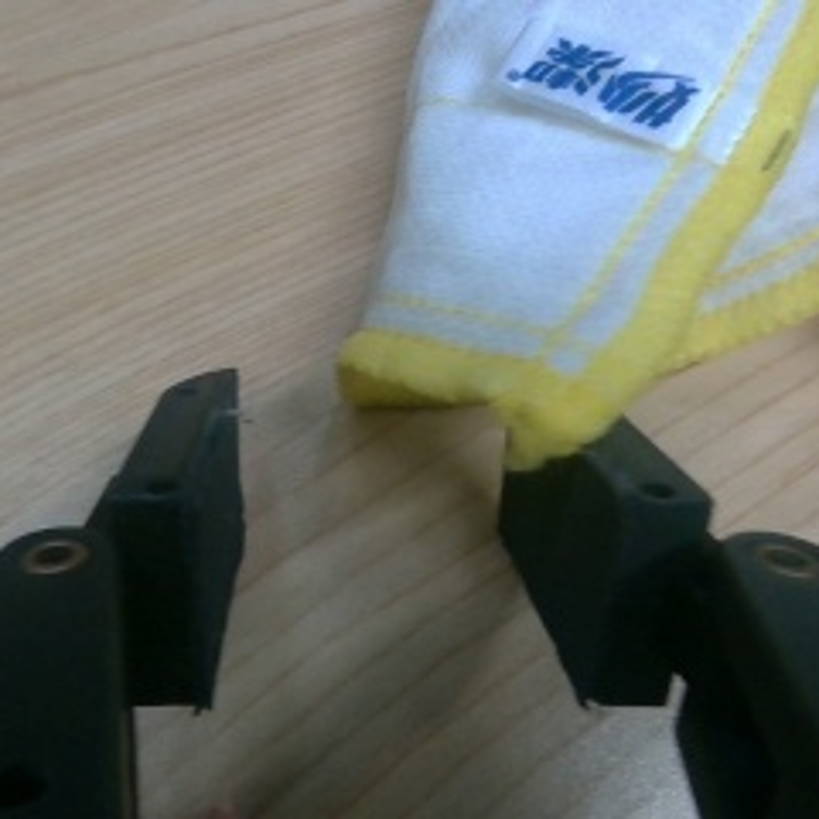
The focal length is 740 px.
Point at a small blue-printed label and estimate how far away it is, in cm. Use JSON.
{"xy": [571, 73], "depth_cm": 9.0}
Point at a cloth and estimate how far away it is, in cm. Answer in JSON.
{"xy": [691, 165], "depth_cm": 8.3}
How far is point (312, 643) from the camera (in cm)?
10.1
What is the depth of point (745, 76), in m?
0.10
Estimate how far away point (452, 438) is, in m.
0.12
